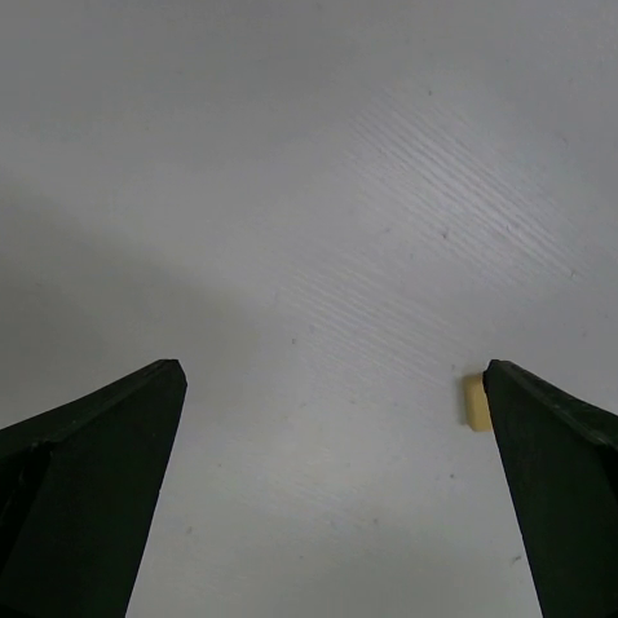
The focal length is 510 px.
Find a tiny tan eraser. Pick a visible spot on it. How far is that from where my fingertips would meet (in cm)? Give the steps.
Where the fingertips would meet: pixel (334, 370), depth ≈ 14.9 cm
Tiny tan eraser: pixel (477, 414), depth ≈ 30.3 cm
Forward = object depth − fingertip depth = 30.3 − 14.9 = 15.4 cm
Right of the fingertips ≈ 8.0 cm
Down from the fingertips ≈ 4.3 cm
Distance = √(forward² + right² + down²) = √(15.4² + 8.0² + 4.3²) = 17.9 cm
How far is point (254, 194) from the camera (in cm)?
26.0
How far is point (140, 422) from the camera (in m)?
0.120
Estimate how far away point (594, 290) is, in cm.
31.2
